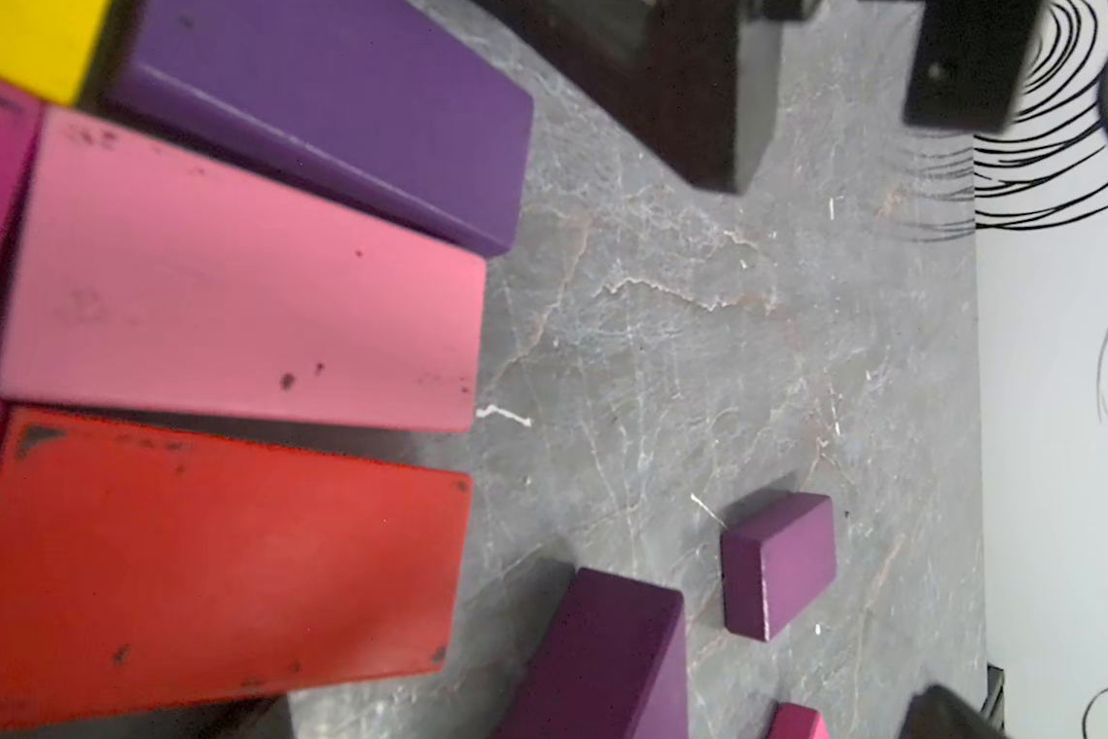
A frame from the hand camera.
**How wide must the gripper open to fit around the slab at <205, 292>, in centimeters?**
2.8 centimeters

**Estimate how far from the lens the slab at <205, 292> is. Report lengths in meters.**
0.078 meters

